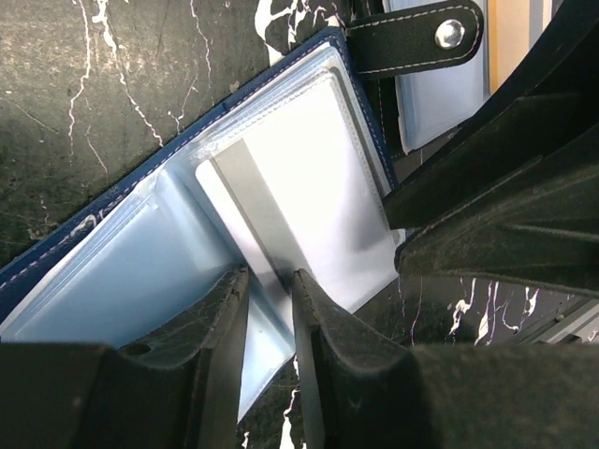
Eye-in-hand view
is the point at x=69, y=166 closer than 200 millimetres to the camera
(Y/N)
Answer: Y
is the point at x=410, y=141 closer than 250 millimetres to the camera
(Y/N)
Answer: Y
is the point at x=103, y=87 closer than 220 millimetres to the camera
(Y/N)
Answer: Y
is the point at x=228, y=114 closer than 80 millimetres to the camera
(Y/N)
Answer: N
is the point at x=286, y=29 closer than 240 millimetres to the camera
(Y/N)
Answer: Y
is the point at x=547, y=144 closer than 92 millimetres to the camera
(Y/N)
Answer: N
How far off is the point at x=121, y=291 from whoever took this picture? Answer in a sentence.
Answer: It's about 115 millimetres away.
